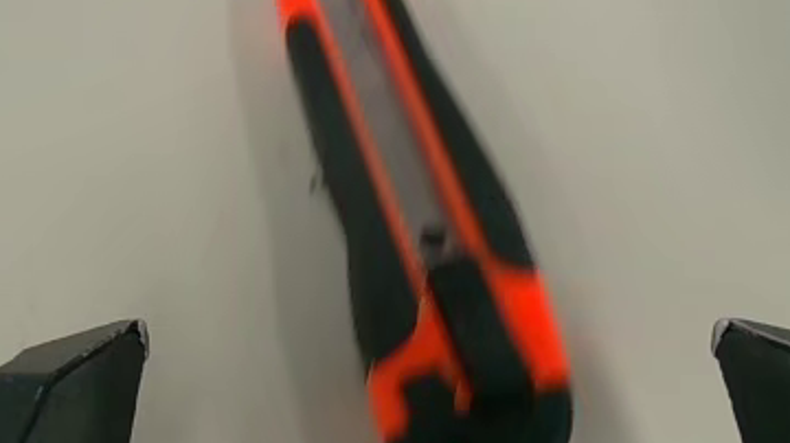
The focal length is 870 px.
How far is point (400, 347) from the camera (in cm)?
14.0
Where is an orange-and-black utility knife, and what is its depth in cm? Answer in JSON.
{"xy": [455, 316], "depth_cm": 13.8}
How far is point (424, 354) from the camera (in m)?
0.14
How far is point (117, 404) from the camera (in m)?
0.09
